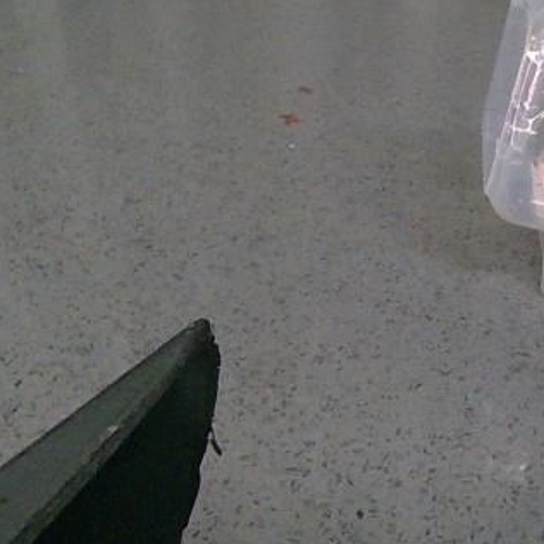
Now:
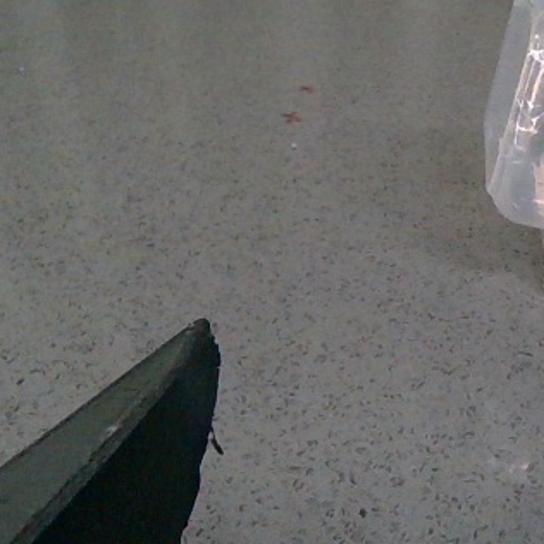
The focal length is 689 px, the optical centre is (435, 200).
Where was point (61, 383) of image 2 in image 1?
[58, 384]
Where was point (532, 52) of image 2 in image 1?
[529, 53]
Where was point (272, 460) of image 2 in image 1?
[270, 461]
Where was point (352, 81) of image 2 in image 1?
[350, 82]
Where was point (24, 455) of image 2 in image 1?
on the gripper
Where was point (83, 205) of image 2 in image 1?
[81, 207]
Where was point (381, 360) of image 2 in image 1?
[378, 361]
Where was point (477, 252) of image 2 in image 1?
[475, 253]
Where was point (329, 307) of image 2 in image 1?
[327, 308]
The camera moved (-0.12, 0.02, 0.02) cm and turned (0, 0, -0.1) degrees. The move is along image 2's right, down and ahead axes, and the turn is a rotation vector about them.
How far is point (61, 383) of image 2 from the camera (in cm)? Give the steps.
Match in image 1: (58, 384)
Lens distortion: small
Corrected for the turn = (58, 384) rotated by (0, 0, 0.1) degrees = (58, 383)
Disparity in x = 58 - 61 = -3 px, too small to triangulate
Estimated depth ≈ 26.3 cm
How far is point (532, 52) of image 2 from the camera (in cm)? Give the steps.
Match in image 1: (529, 53)
Lens distortion: small
Corrected for the turn = (529, 53) rotated by (0, 0, 0.1) degrees = (529, 53)
Disparity in x = 529 - 532 = -3 px, too small to triangulate
Estimated depth ≈ 24.9 cm
